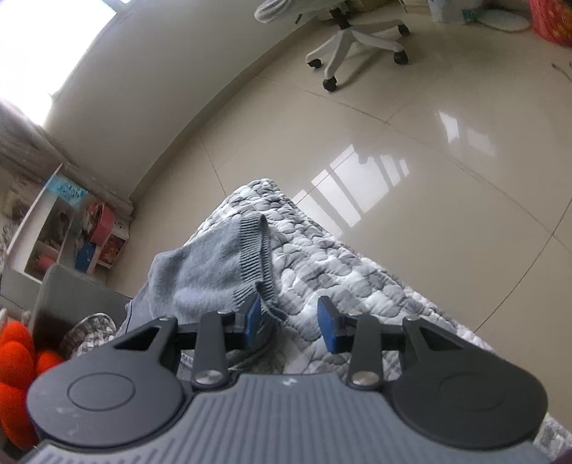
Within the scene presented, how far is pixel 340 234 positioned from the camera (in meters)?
0.720

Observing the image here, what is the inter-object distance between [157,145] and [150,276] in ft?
5.982

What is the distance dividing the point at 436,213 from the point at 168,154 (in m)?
1.866

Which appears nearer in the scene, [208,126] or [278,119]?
[278,119]

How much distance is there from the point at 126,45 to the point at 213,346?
2.028 meters

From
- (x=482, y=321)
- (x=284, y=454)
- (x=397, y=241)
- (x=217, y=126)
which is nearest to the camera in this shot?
(x=284, y=454)

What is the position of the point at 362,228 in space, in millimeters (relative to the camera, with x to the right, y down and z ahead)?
(201, -10, 684)

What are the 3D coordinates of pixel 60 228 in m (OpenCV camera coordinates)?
(-1.592, -0.036, 1.380)

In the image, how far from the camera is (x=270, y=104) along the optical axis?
1329 mm

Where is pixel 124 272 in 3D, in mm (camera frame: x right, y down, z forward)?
(-1058, 265, 1509)

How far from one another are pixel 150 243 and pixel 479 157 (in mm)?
1609

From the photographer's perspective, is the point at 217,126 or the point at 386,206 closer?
the point at 386,206

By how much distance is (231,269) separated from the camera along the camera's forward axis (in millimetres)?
238

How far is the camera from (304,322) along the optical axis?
181 millimetres

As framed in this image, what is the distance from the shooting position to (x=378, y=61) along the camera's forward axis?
0.983 metres

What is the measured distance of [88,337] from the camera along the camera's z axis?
0.515m

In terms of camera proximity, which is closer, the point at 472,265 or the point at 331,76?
the point at 472,265

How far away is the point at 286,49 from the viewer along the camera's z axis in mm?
1639

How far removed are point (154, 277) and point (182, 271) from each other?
39 millimetres

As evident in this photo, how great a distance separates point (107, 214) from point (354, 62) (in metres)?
1.871

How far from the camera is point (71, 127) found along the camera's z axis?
1.350m

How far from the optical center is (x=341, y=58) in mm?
993

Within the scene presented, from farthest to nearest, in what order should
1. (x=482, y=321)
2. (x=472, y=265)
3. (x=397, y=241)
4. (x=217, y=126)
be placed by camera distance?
1. (x=217, y=126)
2. (x=397, y=241)
3. (x=472, y=265)
4. (x=482, y=321)
